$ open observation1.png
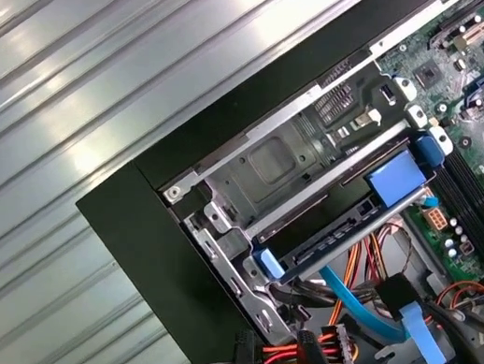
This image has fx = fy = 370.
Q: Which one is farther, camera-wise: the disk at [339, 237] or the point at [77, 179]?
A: The point at [77, 179]
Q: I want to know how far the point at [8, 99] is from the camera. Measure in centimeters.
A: 35.8 cm
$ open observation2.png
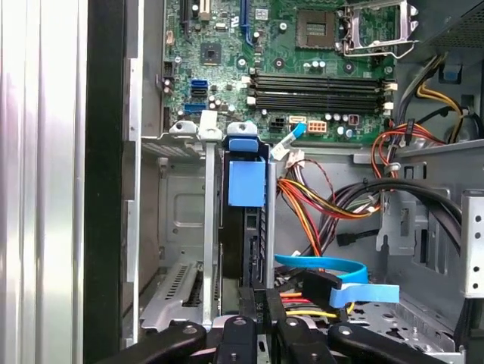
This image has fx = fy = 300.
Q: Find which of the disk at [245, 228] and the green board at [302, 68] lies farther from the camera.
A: The green board
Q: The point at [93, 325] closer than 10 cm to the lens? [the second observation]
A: No
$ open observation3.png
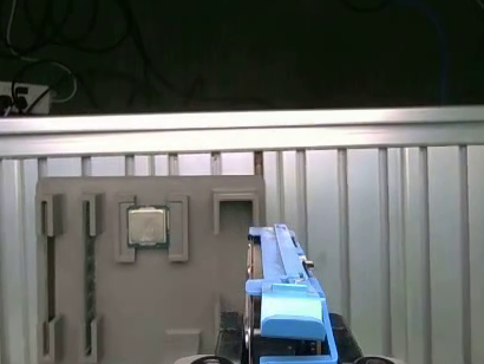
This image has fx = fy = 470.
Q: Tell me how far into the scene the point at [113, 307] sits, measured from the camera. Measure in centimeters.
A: 43.3 cm
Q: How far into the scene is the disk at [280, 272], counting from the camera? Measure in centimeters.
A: 16.5 cm
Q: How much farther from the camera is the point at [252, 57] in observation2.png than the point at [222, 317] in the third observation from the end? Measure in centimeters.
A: 13.4 cm
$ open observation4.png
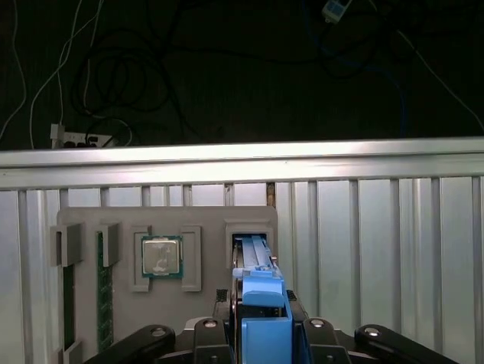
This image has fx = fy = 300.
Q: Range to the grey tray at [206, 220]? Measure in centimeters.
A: 28.0 cm
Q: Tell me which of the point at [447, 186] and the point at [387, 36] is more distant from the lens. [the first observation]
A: The point at [447, 186]
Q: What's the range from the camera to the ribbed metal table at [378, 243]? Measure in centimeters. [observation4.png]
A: 29.0 cm
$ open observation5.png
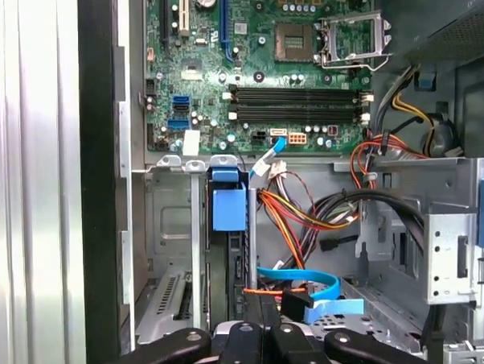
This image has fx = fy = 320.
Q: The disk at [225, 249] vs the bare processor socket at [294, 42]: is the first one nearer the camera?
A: Yes
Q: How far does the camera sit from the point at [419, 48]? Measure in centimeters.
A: 29.6 cm
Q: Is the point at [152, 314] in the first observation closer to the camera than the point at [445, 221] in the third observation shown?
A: Yes
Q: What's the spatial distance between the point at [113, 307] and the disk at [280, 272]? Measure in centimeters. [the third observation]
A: 30.8 cm
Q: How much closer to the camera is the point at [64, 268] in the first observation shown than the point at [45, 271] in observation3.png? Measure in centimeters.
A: 6.5 cm
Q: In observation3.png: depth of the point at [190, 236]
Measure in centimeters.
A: 42.9 cm
